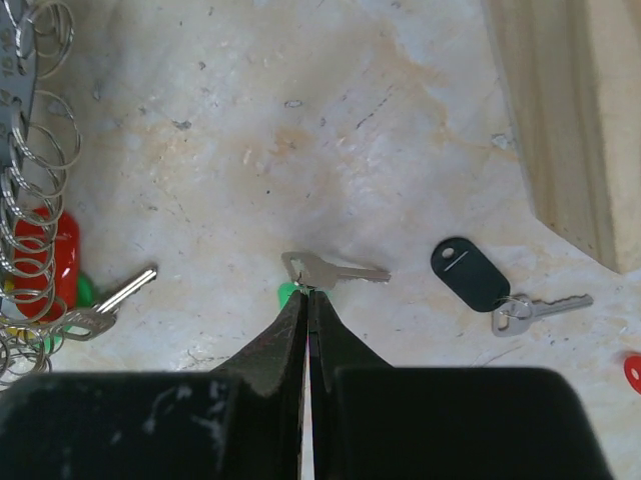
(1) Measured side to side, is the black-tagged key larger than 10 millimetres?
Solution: Yep.
